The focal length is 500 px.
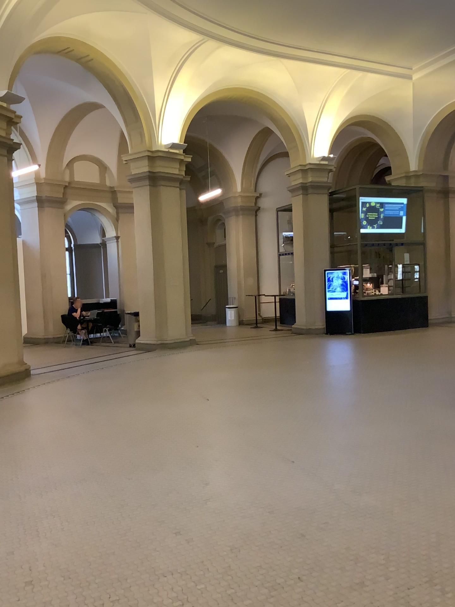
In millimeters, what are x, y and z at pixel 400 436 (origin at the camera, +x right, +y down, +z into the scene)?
(1685, 1349, 4879)

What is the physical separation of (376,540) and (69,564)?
182 cm

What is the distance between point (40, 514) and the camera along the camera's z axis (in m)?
3.52

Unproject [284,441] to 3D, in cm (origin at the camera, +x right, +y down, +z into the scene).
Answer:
(56, 140, 490)

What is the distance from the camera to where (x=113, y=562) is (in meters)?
2.92

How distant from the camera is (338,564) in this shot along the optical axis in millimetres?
2803

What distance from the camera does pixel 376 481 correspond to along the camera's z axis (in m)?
3.88

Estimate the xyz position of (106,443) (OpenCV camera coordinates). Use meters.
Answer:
(-1.19, 1.45, 4.98)

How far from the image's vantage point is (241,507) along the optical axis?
3.53 metres

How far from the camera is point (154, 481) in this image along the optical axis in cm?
402

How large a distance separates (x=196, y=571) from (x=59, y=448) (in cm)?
253

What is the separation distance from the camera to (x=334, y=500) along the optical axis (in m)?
3.59

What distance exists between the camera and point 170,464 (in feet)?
14.3

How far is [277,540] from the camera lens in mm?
3082
